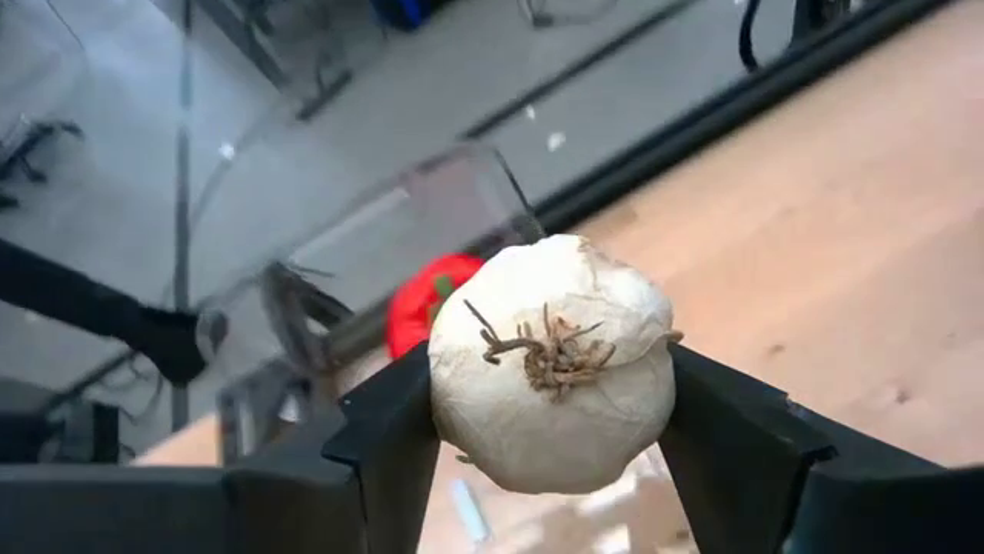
Question: Which of the red chili at pixel 418,299 or the garlic sits with a smaller gap to the image's lower border?
Answer: the garlic

Question: Dragging both straight at the camera, does the garlic reach it before the red chili at pixel 418,299?
Answer: yes

